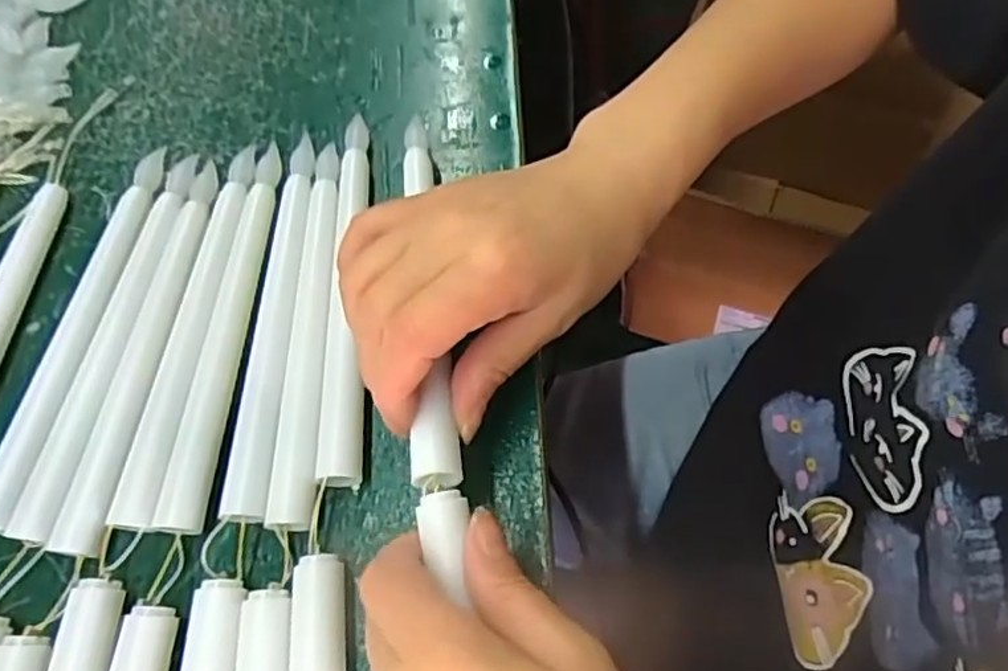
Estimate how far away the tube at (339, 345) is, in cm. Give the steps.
Edge pixels: (351, 120), (342, 486)
Physical size: about 15.0 cm
Apparent size = sqrt((351 - 342)^2 + (486 - 120)^2) = 366 px
Focal length: about 740 px
Depth = focal length * physical size / apparent size = 740 * 15.0 / 366 = 30.3 cm
